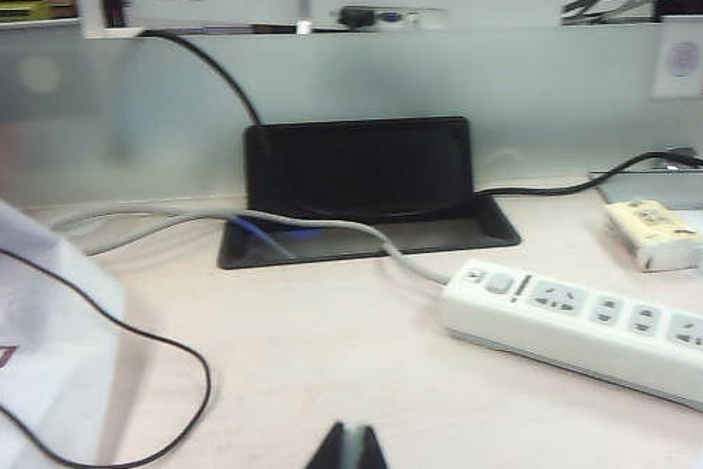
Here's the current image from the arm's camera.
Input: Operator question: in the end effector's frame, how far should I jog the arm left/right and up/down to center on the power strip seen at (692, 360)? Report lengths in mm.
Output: right: 166, down: 193
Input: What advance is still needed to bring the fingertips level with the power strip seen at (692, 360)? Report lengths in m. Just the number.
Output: 0.21
